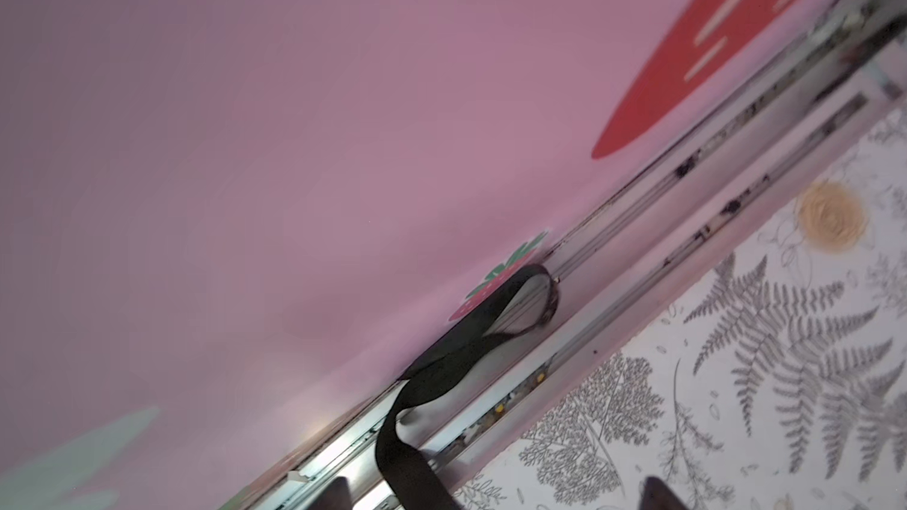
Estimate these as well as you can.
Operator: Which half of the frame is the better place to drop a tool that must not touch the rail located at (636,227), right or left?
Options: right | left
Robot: left
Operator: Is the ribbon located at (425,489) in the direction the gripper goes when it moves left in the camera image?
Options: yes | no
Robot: yes
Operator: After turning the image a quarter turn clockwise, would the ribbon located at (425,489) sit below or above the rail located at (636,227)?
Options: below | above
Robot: above
